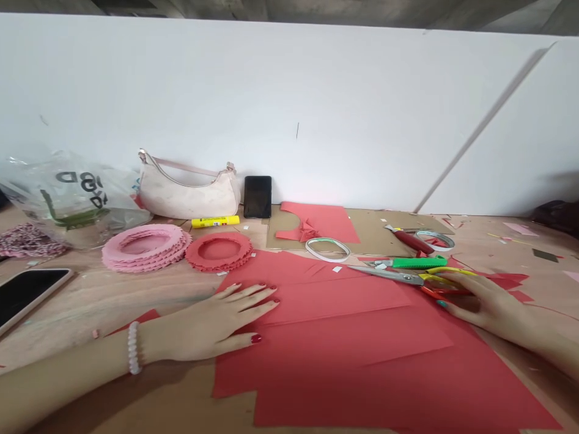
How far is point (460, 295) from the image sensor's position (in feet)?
1.112

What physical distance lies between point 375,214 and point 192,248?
0.521 m

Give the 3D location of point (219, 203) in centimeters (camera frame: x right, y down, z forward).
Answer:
(-17.4, -4.6, 46.8)

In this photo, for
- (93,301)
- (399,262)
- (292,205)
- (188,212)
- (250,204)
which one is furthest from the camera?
(292,205)

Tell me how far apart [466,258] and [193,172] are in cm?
73.4

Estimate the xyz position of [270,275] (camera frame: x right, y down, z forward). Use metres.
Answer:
(-0.034, 0.141, 0.349)

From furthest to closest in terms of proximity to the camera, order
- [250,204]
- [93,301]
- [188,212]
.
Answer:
[250,204] → [188,212] → [93,301]

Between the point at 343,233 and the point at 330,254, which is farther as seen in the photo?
the point at 343,233

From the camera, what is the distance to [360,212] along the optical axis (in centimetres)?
60.6

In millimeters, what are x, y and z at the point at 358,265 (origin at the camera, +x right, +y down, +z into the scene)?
(137, 128, 394)

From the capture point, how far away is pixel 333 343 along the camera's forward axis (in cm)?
25.0

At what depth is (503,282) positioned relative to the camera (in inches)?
15.07

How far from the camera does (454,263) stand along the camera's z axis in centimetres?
43.6

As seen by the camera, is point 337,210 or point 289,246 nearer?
point 289,246

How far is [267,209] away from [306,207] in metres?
0.130

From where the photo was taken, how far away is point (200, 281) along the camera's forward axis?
0.322 meters

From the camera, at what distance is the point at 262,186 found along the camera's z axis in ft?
1.762

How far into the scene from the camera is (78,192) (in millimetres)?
360

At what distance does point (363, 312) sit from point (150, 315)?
0.306 meters

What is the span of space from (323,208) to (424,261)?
0.985 ft

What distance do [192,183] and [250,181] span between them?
0.165 m

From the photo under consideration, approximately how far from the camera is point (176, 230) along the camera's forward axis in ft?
1.324

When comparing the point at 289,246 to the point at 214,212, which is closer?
the point at 289,246
